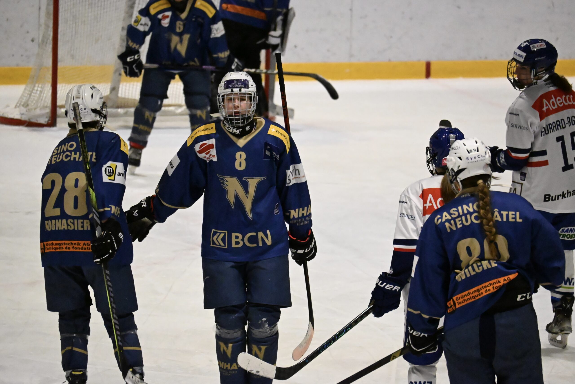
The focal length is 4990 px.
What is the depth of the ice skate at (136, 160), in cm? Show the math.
Edge pixels: (135, 147), (131, 175)
Physical span ≈ 21.3 cm
Span in the image = √((135 - 131)² + (175 - 147)²) = 28 px
Distance from the camera = focal length × physical span / span in the image = 4990 × 21.3 / 28 = 3796.0 cm
